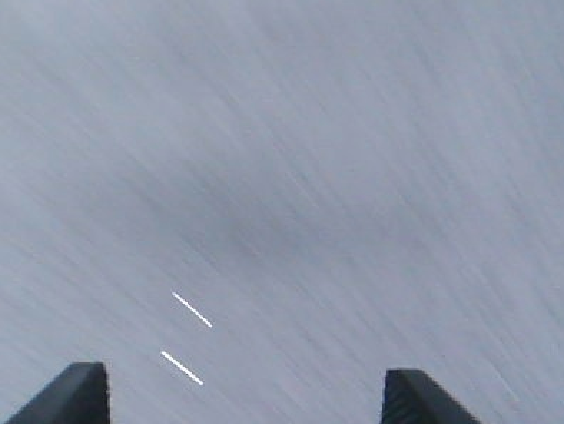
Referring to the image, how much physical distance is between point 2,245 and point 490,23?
0.290 metres

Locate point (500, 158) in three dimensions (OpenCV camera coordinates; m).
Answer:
(0.110, -0.027, 0.365)

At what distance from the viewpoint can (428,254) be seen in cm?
34.9

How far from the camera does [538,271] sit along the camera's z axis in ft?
1.117

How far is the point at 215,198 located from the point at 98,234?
6.6 cm

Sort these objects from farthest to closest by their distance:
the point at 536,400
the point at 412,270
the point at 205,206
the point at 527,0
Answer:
the point at 527,0, the point at 205,206, the point at 412,270, the point at 536,400

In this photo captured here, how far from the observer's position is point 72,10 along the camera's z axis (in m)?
0.427

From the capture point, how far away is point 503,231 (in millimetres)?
350

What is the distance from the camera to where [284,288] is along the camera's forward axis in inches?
13.77

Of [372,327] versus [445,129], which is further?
[445,129]

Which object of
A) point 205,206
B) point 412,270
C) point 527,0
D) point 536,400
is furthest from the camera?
point 527,0

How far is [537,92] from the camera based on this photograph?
37.7 centimetres

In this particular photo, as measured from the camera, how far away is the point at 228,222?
0.366 metres

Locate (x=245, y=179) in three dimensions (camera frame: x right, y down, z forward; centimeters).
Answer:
(-1.9, -1.7, 37.5)

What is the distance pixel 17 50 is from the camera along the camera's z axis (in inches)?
16.60

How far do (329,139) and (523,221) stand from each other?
0.344 ft

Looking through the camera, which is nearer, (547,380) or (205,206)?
(547,380)

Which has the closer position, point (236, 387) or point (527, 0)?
point (236, 387)

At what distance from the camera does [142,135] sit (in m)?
0.392

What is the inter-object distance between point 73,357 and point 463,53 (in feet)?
0.850

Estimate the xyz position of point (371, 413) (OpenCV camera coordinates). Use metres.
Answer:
(0.041, 0.092, 0.323)

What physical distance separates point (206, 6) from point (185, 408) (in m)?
0.231

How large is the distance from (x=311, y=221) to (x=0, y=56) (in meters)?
0.216
